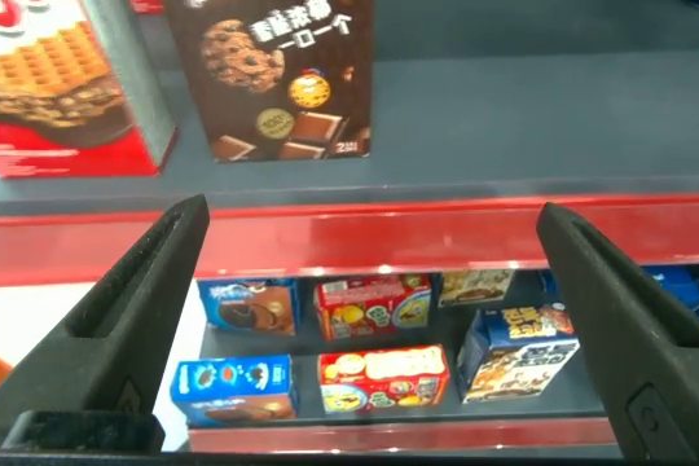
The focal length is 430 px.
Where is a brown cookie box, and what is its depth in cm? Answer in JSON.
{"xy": [266, 124], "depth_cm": 22.0}
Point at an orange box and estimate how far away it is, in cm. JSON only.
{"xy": [383, 377], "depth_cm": 45.6}
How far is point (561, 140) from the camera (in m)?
0.246
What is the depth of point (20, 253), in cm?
22.5
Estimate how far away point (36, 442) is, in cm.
6.0
